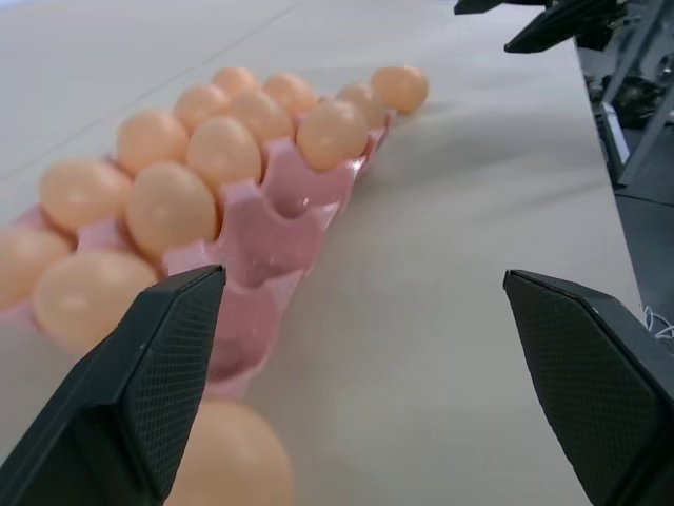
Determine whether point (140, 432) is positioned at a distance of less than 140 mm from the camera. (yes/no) yes
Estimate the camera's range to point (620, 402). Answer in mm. 63 mm from the camera.
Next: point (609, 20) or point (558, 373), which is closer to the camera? Point (558, 373) is the nearer one.
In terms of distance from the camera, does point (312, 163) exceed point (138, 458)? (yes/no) yes
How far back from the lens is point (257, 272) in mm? Roughly 199 mm from the viewpoint.
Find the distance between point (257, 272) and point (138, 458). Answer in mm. It's about 140 mm.
